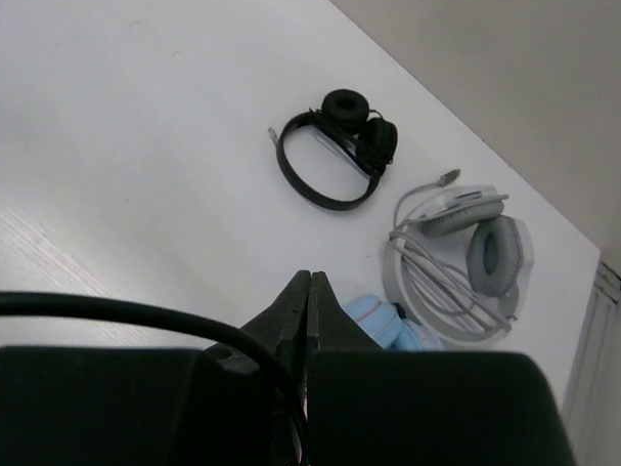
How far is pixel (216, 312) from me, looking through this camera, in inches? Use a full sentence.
In this image, the depth of pixel (216, 312) is roughly 17.1 inches.
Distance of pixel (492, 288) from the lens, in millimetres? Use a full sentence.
Measured from the camera, pixel (492, 288) is 527 millimetres away.
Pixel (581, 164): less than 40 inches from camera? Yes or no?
yes
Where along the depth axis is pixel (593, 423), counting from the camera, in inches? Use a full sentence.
The depth of pixel (593, 423) is 23.0 inches.
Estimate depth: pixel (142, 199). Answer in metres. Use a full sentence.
In this image, the depth of pixel (142, 199) is roughly 0.453 metres.
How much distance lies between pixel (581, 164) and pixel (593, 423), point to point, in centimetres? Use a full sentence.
The Euclidean distance from pixel (581, 164) to pixel (593, 423) measures 40.3 centimetres.
